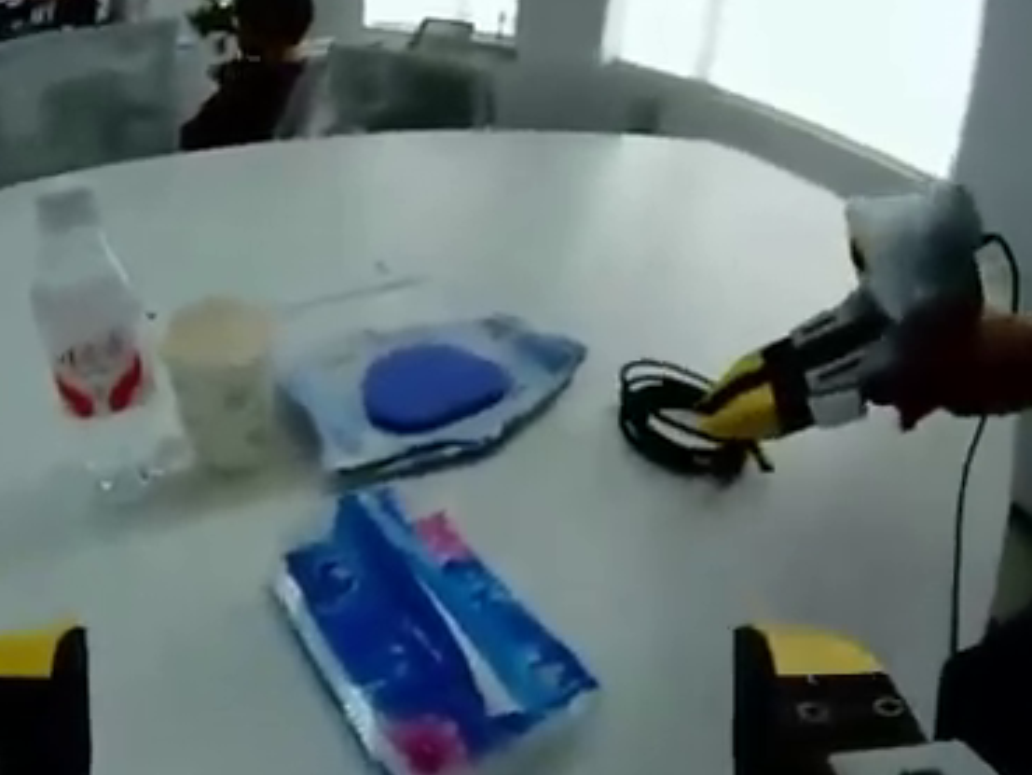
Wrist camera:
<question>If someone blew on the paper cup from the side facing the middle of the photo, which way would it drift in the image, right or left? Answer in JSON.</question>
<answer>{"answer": "left"}</answer>
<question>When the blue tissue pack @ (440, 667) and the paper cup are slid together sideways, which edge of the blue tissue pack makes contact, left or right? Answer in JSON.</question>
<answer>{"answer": "left"}</answer>
